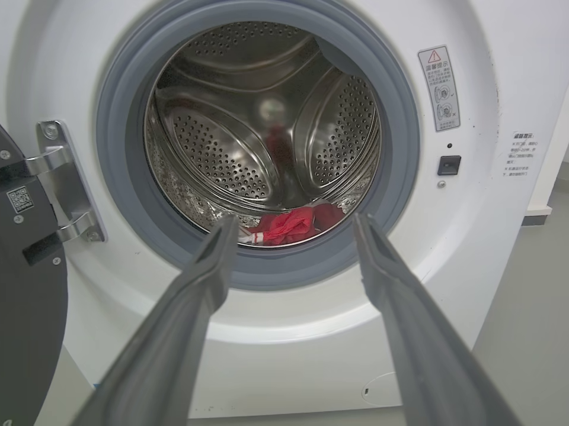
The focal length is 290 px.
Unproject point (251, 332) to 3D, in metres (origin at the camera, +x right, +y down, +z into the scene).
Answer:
(-0.049, 0.173, 0.426)

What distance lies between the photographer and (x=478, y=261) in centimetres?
34.9

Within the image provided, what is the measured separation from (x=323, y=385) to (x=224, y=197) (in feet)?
1.585

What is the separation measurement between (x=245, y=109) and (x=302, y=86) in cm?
13.9

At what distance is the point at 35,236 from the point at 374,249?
0.329 m

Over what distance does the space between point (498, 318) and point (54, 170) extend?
915 mm

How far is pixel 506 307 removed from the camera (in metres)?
0.710

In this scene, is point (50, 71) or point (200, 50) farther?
point (200, 50)

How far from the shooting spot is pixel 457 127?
0.289 meters

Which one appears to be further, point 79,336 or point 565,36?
point 79,336

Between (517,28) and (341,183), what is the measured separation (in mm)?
510

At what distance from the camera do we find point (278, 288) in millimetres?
393

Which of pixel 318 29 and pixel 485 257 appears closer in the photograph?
pixel 318 29

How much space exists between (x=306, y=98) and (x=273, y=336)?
0.499m

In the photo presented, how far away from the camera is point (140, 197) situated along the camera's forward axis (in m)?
0.342

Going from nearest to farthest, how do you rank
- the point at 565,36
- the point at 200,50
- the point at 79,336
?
1. the point at 565,36
2. the point at 79,336
3. the point at 200,50

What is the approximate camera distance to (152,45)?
0.258 metres

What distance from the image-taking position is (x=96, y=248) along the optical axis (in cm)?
36.7

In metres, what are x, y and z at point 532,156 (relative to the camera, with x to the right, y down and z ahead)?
(0.261, -0.060, 0.283)

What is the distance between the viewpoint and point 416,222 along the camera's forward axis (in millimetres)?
347

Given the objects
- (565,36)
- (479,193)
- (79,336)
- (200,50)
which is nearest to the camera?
(565,36)

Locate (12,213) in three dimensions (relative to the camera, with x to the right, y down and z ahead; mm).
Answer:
(-242, 0, 261)

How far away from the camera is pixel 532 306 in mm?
702
